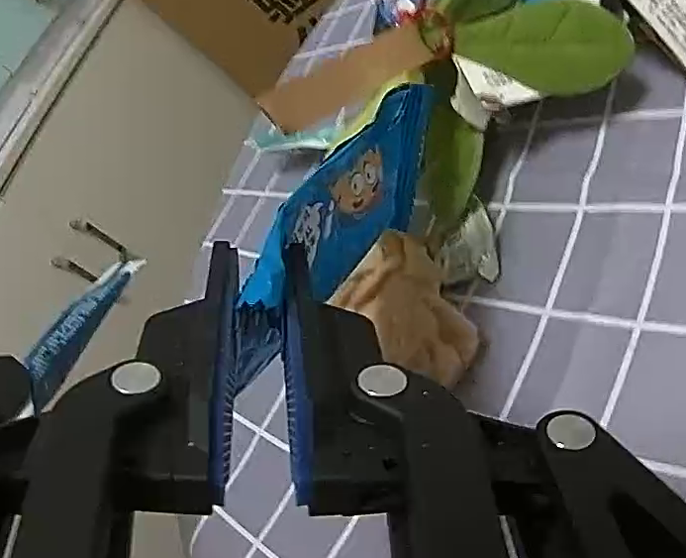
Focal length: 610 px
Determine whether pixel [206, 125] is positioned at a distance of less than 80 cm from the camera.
no
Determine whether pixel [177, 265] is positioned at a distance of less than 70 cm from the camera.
no
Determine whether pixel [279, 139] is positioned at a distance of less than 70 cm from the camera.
yes
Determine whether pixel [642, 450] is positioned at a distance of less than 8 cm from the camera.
no
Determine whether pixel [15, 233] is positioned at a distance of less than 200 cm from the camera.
yes
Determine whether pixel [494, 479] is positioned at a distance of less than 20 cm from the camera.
yes
